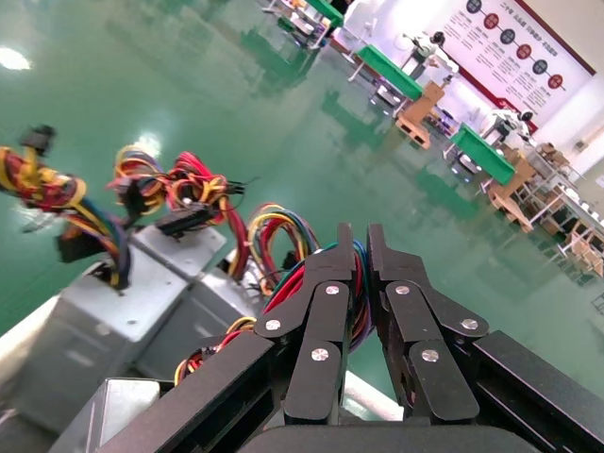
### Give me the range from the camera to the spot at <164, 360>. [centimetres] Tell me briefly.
The spot at <164, 360> sits 43.8 centimetres from the camera.

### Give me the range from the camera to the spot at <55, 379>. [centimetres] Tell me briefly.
The spot at <55, 379> sits 34.2 centimetres from the camera.

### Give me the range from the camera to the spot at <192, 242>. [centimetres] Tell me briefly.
The spot at <192, 242> sits 42.2 centimetres from the camera.

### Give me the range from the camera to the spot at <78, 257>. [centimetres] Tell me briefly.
The spot at <78, 257> sits 31.4 centimetres from the camera.

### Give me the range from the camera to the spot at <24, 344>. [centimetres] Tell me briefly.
The spot at <24, 344> sits 33.9 centimetres from the camera.

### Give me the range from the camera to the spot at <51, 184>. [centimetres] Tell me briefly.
The spot at <51, 184> sits 29.0 centimetres from the camera.

